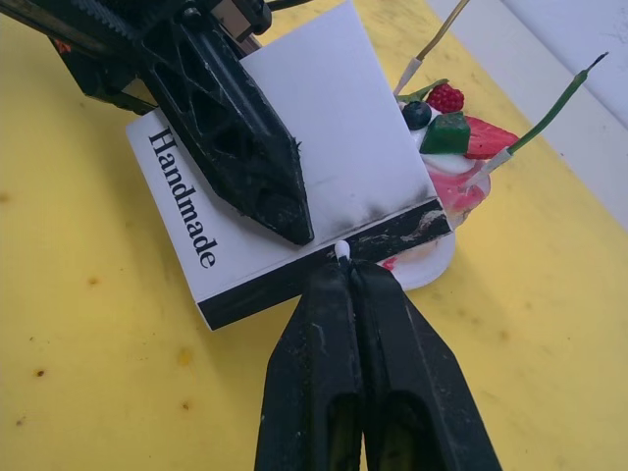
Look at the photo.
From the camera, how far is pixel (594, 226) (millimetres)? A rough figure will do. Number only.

356

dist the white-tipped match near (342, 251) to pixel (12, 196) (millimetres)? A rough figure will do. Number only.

156

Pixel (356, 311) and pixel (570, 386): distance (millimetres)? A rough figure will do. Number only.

235

